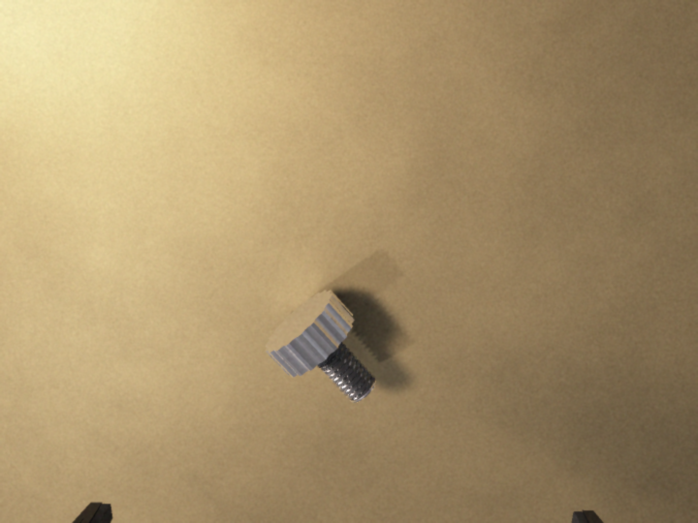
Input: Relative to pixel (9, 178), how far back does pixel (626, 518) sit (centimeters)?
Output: roughly 4.9 centimeters
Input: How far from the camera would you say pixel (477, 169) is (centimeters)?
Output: roughly 24.4 centimeters
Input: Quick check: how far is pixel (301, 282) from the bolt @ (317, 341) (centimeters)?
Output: roughly 3.9 centimeters
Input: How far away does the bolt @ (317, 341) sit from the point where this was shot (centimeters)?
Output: roughly 23.5 centimeters
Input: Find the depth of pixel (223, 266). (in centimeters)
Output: roughly 26.4 centimeters
